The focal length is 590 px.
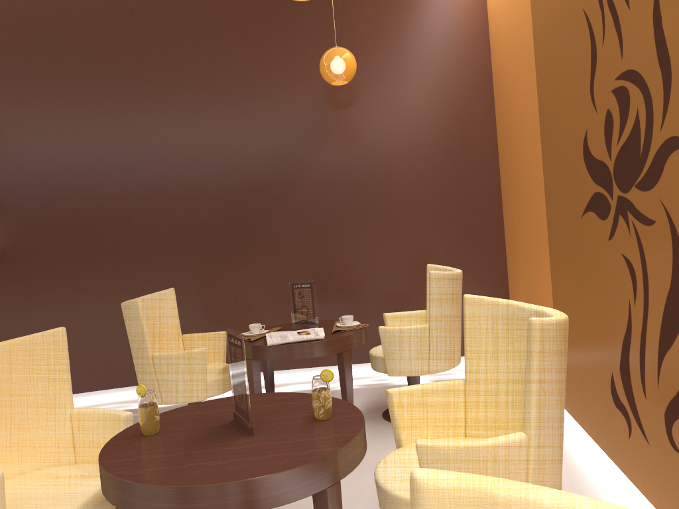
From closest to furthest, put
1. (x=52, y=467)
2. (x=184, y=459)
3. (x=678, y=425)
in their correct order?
(x=184, y=459)
(x=678, y=425)
(x=52, y=467)

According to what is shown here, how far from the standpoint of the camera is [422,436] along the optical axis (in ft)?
7.64

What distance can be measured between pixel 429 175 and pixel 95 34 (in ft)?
10.4

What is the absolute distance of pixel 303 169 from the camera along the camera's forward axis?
5.30 m

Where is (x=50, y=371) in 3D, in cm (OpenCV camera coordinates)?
(-120, 48, 243)

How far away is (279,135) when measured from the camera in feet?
17.3

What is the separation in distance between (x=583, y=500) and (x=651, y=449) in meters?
2.02

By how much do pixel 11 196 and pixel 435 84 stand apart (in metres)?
3.78

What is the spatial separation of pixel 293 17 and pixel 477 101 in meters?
1.80

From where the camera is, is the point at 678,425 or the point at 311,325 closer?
the point at 678,425

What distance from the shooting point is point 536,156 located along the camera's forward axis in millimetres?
3831

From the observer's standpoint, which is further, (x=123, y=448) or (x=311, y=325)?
(x=311, y=325)

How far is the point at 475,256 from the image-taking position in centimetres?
524

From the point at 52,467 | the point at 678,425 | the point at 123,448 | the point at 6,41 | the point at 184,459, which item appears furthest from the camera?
the point at 6,41

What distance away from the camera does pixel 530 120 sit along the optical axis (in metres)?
3.91

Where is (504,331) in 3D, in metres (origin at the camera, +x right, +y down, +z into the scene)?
(0.63, 0.30, 2.25)

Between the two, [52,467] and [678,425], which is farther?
[52,467]

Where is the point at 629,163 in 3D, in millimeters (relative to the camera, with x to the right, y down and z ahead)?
(1146, -360, 2323)

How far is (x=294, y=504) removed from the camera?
2885 mm

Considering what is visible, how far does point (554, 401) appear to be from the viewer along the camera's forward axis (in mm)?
1767

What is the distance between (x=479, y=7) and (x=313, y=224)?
2.39 m

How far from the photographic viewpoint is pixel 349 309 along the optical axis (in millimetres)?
5339

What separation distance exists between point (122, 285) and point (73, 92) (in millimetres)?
1728
